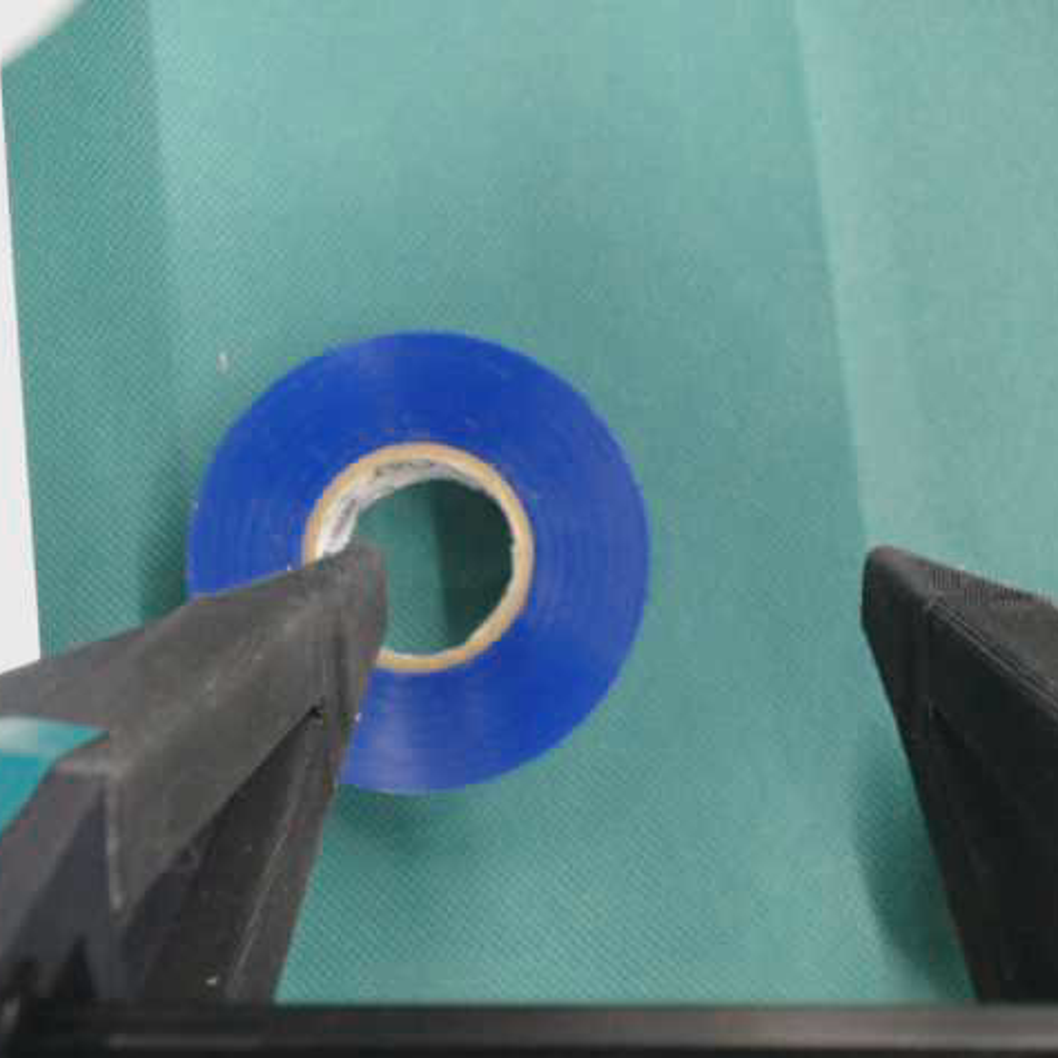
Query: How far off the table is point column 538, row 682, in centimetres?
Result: 1.8 cm
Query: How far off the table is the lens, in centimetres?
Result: 24.4 cm
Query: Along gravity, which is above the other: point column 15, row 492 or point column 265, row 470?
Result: Point column 15, row 492
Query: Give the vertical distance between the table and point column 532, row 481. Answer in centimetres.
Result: 1.8 cm
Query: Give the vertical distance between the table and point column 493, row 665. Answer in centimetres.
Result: 1.8 cm
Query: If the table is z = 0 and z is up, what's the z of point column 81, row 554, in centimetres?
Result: 0.0 cm
